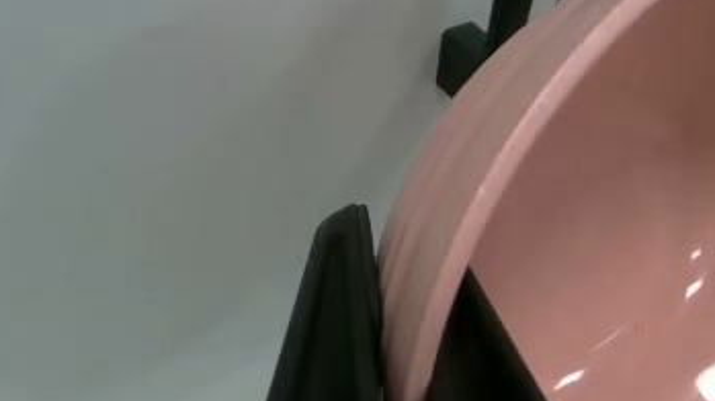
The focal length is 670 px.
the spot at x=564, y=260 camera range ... 0.160 m
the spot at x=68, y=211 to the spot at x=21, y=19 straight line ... 0.049 m
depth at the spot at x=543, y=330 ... 0.163 m
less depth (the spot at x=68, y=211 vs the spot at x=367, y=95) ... The spot at x=68, y=211
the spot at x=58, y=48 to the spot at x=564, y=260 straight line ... 0.134 m
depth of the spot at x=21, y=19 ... 0.171 m
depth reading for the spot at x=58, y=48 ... 0.169 m
